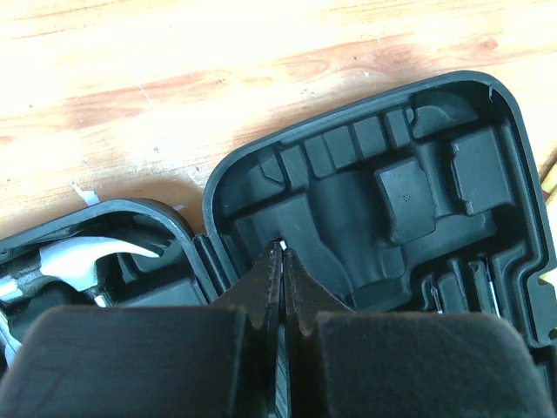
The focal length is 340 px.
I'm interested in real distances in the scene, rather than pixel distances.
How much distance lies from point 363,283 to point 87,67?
16.7 centimetres

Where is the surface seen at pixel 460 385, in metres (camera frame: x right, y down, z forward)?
(0.015, 0.015, 0.029)

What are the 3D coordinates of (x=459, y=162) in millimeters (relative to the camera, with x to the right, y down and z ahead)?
(81, -23, 155)

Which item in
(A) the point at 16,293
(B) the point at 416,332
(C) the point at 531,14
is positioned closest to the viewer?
(B) the point at 416,332

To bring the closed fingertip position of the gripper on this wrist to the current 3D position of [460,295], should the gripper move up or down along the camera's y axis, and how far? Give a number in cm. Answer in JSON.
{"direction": "down", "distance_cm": 2.5}

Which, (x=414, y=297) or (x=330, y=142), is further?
(x=414, y=297)

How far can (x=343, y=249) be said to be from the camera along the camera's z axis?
0.168m

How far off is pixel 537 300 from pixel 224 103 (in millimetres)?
185

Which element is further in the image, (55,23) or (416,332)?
(55,23)

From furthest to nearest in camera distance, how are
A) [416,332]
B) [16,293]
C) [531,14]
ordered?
[531,14]
[16,293]
[416,332]

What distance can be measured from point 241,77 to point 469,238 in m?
0.142

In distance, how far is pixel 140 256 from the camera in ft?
0.527

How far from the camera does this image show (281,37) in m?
0.157

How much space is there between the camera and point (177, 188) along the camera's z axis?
0.553ft

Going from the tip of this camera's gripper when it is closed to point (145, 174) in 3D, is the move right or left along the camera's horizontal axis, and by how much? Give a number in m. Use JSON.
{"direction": "left", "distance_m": 0.067}

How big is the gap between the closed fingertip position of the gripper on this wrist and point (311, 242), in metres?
0.019

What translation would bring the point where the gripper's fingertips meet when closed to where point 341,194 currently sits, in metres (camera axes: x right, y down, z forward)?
(0.028, -0.027, 0.014)

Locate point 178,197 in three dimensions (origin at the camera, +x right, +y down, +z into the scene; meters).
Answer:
(-0.052, -0.007, 0.170)

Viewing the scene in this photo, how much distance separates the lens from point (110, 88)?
6.09 inches

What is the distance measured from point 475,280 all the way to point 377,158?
0.263 ft

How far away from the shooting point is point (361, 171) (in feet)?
0.531

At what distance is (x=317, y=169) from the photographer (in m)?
0.159

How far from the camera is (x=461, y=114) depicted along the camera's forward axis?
16.1 cm

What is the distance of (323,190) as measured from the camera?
0.160m

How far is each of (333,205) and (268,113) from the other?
5.5 cm

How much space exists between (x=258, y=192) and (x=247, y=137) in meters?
0.029

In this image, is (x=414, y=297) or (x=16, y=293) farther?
(x=414, y=297)
